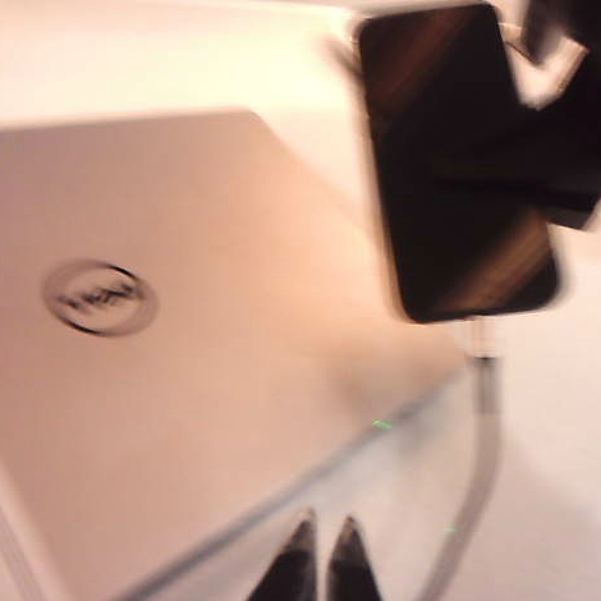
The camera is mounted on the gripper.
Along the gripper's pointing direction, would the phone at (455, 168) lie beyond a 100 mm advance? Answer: yes
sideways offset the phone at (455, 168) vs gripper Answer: right: 40 mm
